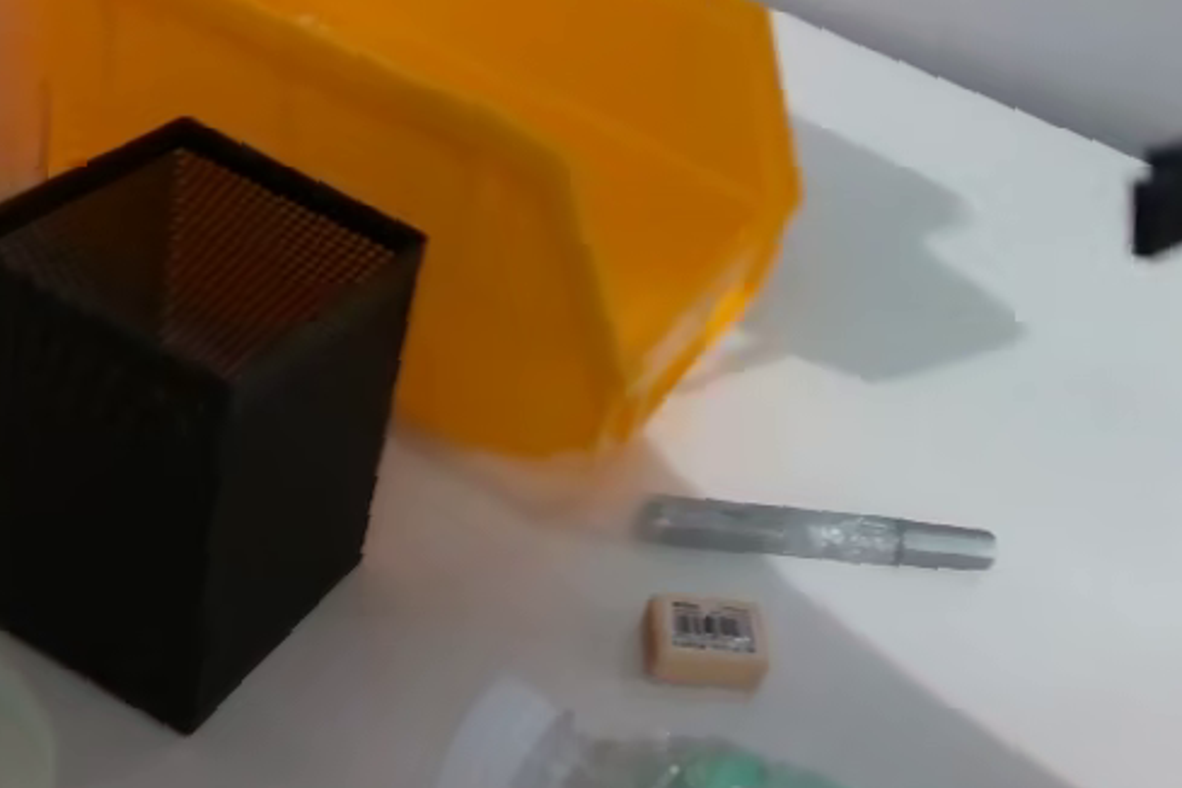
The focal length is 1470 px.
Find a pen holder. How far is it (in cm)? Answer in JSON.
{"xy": [163, 404], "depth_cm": 30.2}
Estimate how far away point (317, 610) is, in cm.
39.2
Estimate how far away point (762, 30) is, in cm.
48.9
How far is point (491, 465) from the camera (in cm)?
45.5
